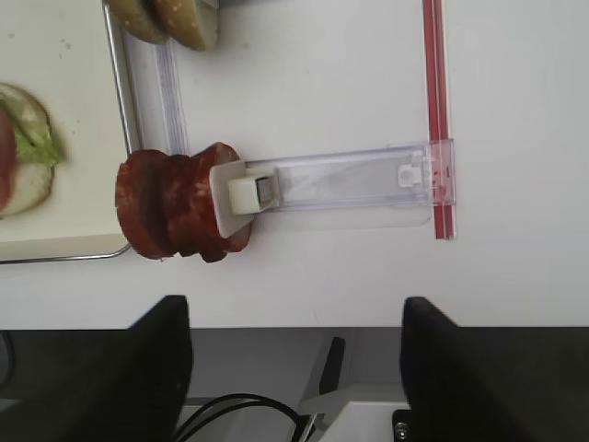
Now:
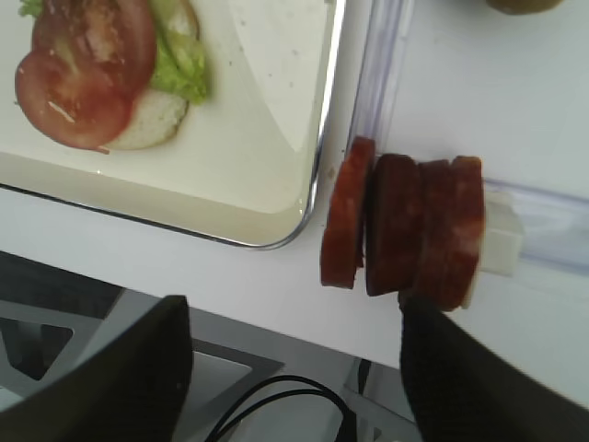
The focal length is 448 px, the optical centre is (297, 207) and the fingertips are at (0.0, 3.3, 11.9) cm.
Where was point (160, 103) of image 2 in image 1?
[29, 172]
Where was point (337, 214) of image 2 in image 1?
[122, 198]
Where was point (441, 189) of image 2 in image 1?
[192, 166]
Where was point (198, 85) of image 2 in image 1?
[48, 150]
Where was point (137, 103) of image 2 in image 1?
[14, 177]
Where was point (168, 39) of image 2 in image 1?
[22, 126]
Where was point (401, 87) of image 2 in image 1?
[186, 114]
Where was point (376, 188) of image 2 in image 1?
[159, 179]
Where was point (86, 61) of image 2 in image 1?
out of view
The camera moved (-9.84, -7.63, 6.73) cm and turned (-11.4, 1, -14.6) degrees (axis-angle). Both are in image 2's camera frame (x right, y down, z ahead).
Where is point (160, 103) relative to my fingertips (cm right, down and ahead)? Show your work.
Match in image 1: (29, 172)
Lens distortion: small
With the camera's turn undone = (29, 172) rotated by (11.4, -1, 14.6) degrees = (34, 7)
Shift in x = 34 - 160 = -126 px
Pixels from centre = 34 - 297 = -263 px
Depth = (focal length · move right - pixels from centre · move ahead) / shift = (448 · (-9.84) - (-263) · 6.73) / (-126) = (-4408.32 - (-1769.99)) / (-126) = -2638.33 / (-126) = 20.9 cm
Right of the camera = (x - centre x) · depth / focal length = (160 - 297) · 20.9 / 448 = -6.4 cm
Down from the camera = (y - centre y) · depth / focal length = (103 - 207) · 20.9 / 448 = -4.9 cm
Offset = (right, down, depth) - fingertips = (-6.4, -4.9, 20.9) - (0.0, 3.3, 11.9) = (-6.4, -8.2, 9.0) cm
Would the fingertips close on that exact spot? no
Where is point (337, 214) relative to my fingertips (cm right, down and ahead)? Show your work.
Match in image 1: (122, 198)
Lens distortion: small
With the camera's turn undone = (122, 198) rotated by (11.4, -1, 14.6) degrees = (127, 60)
Shift in x = 127 - 337 = -210 px
Pixels from centre = 127 - 297 = -170 px
Depth = (focal length · move right - pixels from centre · move ahead) / shift = (448 · (-9.84) - (-170) · 6.73) / (-210) = (-4408.32 - (-1144.1)) / (-210) = -3264.22 / (-210) = 15.5 cm
Right of the camera = (x - centre x) · depth / focal length = (337 - 297) · 15.5 / 448 = 1.4 cm
Down from the camera = (y - centre y) · depth / focal length = (214 - 207) · 15.5 / 448 = 0.2 cm
Offset = (right, down, depth) - fingertips = (1.4, 0.2, 15.5) - (0.0, 3.3, 11.9) = (1.4, -3.1, 3.6) cm
Would the fingertips close on that exact spot? no
